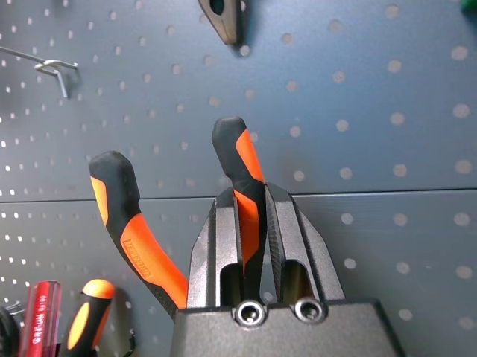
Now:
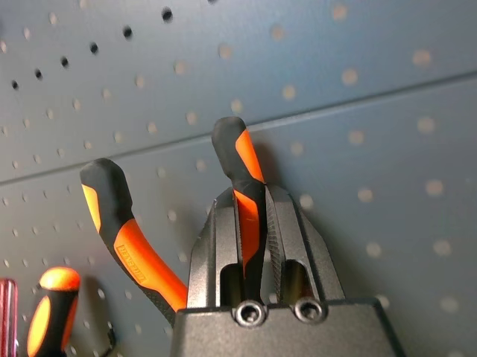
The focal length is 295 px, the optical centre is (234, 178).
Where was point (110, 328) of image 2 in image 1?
[132, 334]
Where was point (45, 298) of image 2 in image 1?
[86, 303]
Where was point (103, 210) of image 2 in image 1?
moved
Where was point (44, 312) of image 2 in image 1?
[83, 314]
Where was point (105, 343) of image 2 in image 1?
[126, 347]
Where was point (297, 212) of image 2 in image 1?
on the gripper
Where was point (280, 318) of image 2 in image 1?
on the gripper
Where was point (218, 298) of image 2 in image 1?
on the gripper
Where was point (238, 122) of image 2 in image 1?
on the gripper
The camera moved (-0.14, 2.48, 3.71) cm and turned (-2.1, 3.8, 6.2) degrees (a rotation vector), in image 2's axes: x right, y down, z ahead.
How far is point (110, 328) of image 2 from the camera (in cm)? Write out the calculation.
In image 1: (132, 334)
Lens distortion: small
With the camera's turn undone = (132, 334) rotated by (2.1, -3.8, -6.2) degrees = (129, 335)
Shift in x = 129 - 110 = 19 px
Pixels from centre = 129 - 234 = -105 px
Depth = (focal length * move right - pixels from centre * move ahead) / shift = (295 * (-0.14) - (-105) * 3.71) / 19 = (-41.3 - (-389.55)) / 19 = 348.25 / 19 = 18.3 cm
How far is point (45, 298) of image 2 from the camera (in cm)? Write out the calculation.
In image 1: (86, 303)
Lens distortion: small
With the camera's turn undone = (86, 303) rotated by (2.1, -3.8, -6.2) degrees = (78, 311)
Shift in x = 78 - 45 = 33 px
Pixels from centre = 78 - 234 = -156 px
Depth = (focal length * move right - pixels from centre * move ahead) / shift = (295 * (-0.14) - (-156) * 3.71) / 33 = (-41.3 - (-578.76)) / 33 = 537.46 / 33 = 16.3 cm
